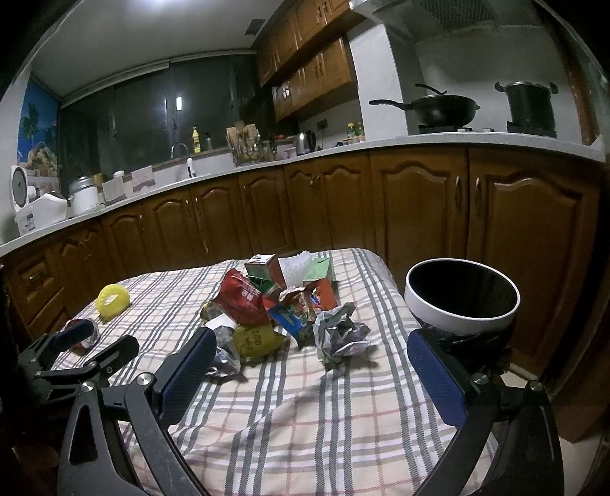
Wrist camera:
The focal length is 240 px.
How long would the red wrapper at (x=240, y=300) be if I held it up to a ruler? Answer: Best guess, 72 mm.
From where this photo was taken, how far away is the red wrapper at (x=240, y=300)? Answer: The camera is 270 mm from the red wrapper at (x=240, y=300).
